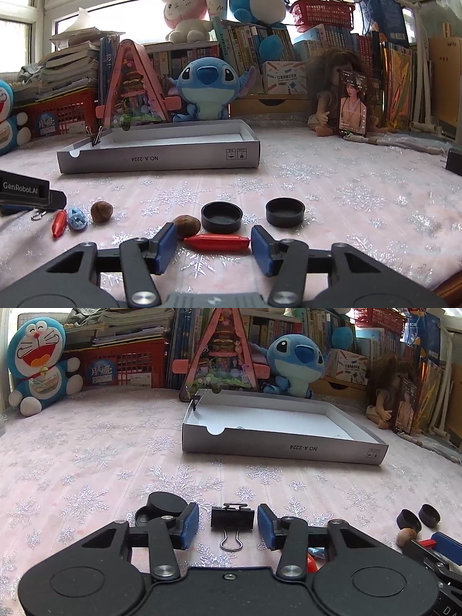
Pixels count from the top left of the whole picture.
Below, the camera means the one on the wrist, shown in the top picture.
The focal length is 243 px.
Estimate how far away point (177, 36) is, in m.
0.648
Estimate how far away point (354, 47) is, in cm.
61.8
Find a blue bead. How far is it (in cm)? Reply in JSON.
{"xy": [76, 218], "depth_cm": 18.2}
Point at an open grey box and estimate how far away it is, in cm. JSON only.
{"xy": [160, 159], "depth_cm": 31.6}
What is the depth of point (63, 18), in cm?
73.2
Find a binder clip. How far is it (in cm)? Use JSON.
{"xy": [97, 138], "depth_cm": 44.6}
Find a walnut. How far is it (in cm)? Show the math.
Pixel: (186, 225)
Edges: (183, 215), (192, 236)
Apparent size = sqrt((192 - 183)^2 + (236 - 215)^2) = 23 px
Real size ≈ 1.6 cm
Distance = focal length * real size / apparent size = 243 * 1.6 / 23 = 16.9 cm
